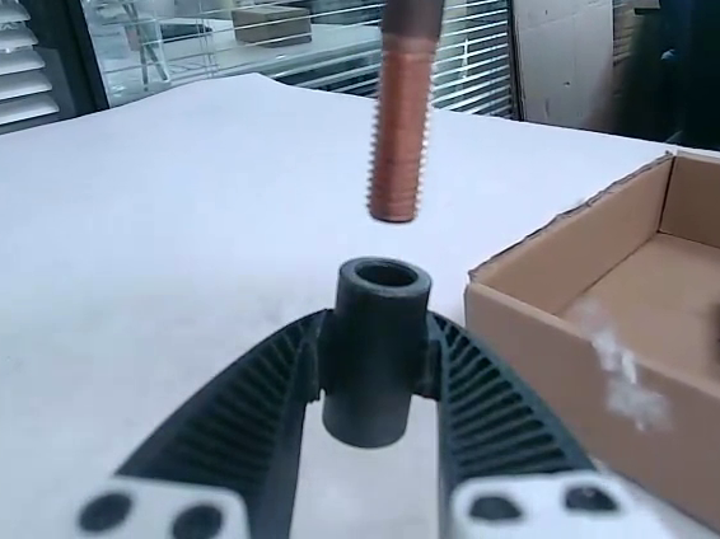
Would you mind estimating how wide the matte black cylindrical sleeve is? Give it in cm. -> It measures about 2.2 centimetres.
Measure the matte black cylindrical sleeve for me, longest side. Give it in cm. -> About 3.9 centimetres.
